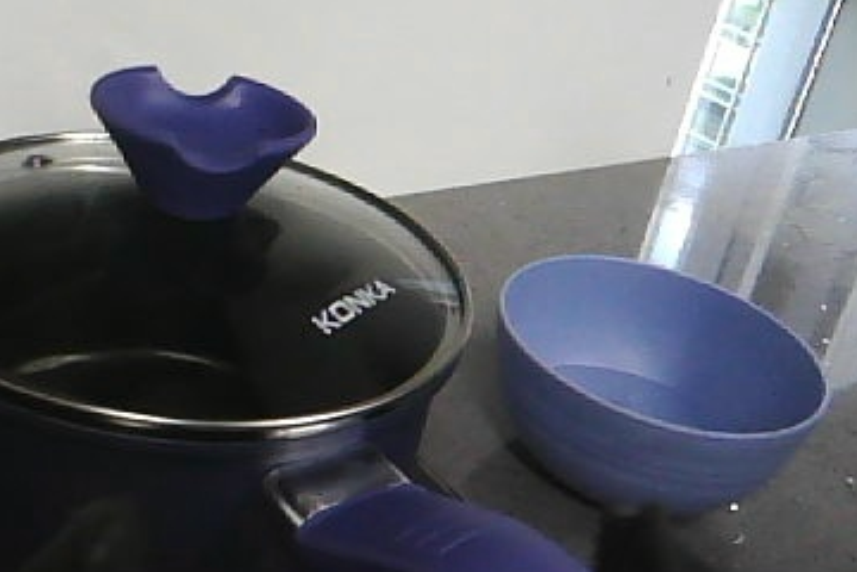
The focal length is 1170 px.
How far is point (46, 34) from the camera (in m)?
0.563
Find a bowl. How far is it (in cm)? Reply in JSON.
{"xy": [653, 389], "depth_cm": 57.5}
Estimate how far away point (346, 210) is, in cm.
37.1
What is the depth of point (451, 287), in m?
0.351
